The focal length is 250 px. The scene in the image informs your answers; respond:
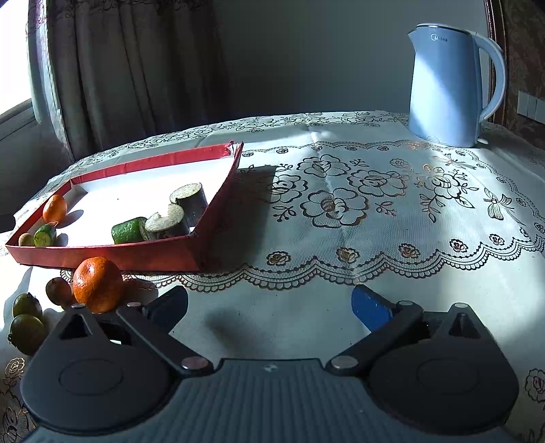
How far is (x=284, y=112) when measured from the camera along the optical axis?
119.0 cm

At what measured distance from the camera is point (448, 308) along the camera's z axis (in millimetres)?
133

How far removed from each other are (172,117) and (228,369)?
106.9cm

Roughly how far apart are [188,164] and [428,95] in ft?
1.403

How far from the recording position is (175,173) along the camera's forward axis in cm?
33.4

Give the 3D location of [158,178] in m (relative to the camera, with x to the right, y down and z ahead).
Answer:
(-0.159, -0.070, 0.337)

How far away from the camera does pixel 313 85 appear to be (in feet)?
3.536

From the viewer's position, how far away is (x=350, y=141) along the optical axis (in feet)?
1.258

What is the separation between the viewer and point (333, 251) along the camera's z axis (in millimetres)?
191

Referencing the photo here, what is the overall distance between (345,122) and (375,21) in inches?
34.38

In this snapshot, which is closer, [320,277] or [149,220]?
[320,277]

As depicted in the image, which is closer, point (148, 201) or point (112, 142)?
point (148, 201)

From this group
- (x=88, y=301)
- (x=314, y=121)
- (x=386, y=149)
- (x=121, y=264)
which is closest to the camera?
(x=88, y=301)

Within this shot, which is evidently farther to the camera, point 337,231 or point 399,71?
point 399,71

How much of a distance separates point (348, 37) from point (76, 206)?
1.228m

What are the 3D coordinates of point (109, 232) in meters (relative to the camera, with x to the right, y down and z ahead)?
(-0.184, 0.007, 0.251)

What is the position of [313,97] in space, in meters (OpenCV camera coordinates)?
(0.213, -0.625, 1.115)

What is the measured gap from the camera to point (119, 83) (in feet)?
2.214

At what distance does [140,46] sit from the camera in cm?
69.1

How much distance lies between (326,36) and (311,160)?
40.14 inches

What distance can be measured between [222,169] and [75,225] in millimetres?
223

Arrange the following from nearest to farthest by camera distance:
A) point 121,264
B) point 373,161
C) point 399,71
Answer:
point 121,264 < point 373,161 < point 399,71

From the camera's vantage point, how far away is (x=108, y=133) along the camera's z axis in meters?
0.687
